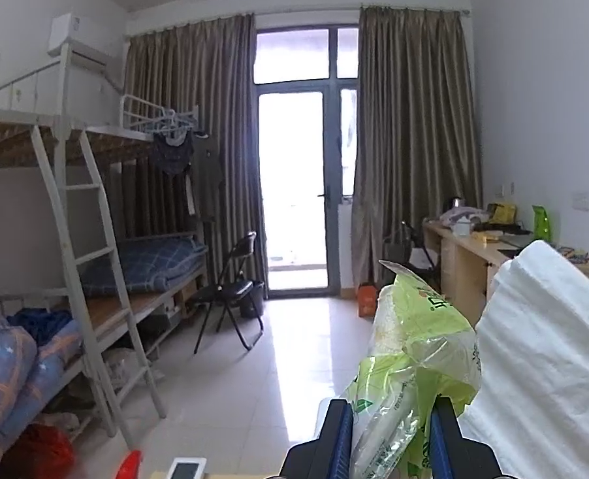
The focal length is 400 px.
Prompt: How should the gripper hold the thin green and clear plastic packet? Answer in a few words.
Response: Gently, without tearing it

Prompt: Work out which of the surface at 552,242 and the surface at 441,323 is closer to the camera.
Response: the surface at 441,323

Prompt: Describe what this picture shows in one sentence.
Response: A gripper holds a green and clear plastic packet in a dorm-like room with a metal bunk bed, a cluttered desk, a folding chair and long curtains beside a bright glass door.

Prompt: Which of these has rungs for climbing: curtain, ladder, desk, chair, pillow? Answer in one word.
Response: Ladder

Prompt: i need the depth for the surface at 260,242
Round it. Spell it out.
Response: three hundred seventy-three centimetres

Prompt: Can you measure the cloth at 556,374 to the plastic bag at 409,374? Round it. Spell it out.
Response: nine centimetres

